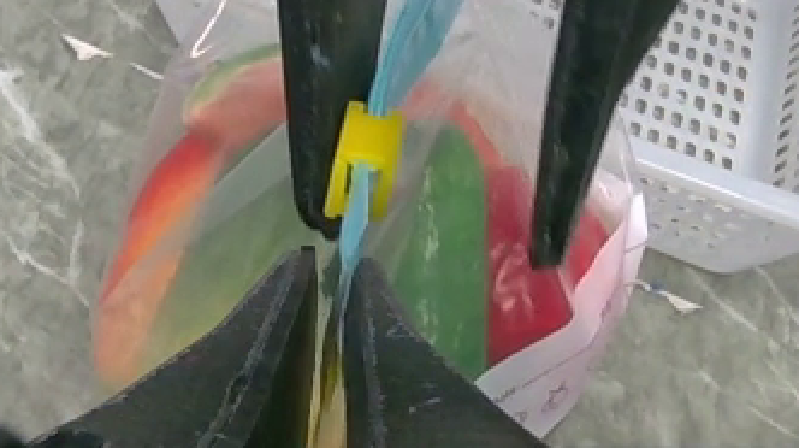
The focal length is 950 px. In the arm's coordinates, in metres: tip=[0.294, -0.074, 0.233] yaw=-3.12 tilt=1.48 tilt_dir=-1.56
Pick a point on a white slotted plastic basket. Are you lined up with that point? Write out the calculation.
White slotted plastic basket: at (797, 109)
Going straight down, the gripper lands at: (327, 276)
Gap right in the image ≈ 0.239 m
Gap up in the image ≈ 0.215 m
Image right, in the arm's axes = (cos(yaw), sin(yaw)) = (cos(-3.12), sin(-3.12)) = (-1.000, -0.022)
Image up, in the arm's axes = (-sin(yaw), cos(yaw)) = (0.022, -1.000)
Move = gap right × image right + gap up × image up = 0.239 × (-1.000, -0.022) + 0.215 × (0.022, -1.000) = (-0.234, -0.220) m
Goal = tip + move = (0.294, -0.074) + (-0.234, -0.220) = (0.060, -0.294) m
Distance to move = √((-0.234)² + (-0.220)²) = 0.321 m
Lined up (within 0.02 m)? 0.321 ≥ 0.02, so no
